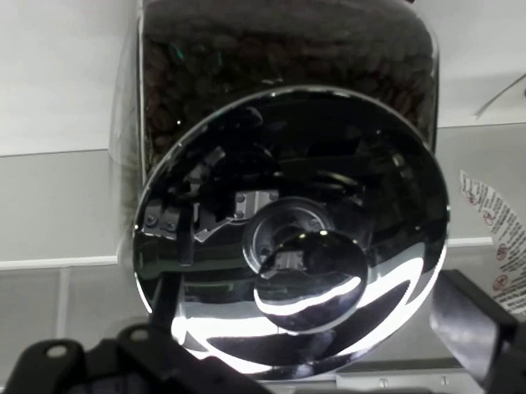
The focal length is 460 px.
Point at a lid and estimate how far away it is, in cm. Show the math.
Position in the image: (291, 216)
Edge pixels: (196, 125), (388, 334)
Size in pixels = √((388 - 196)² + (334 - 125)²) = 284 px
Actual size ≈ 11.4 cm
Distance = focal length × actual size / size in pixels = 460 × 11.4 / 284 = 18.5 cm
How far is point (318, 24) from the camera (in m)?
0.19
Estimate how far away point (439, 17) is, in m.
0.28
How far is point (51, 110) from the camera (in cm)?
35.7
